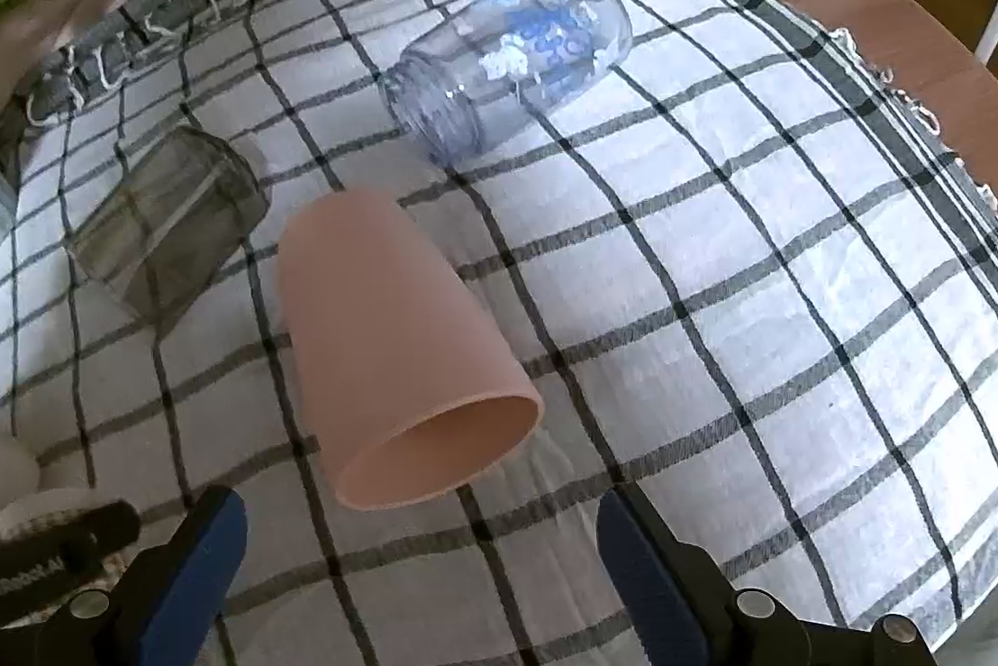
dist the pink cup @ [414, 389] to the checked cloth @ [765, 304]:
6.6 inches
object width the pink cup @ [414, 389]:
2.6 inches
the pink cup @ [414, 389] long side:
4.9 inches
deeper object, the checked cloth @ [765, 304] vs the pink cup @ [414, 389]:
the checked cloth
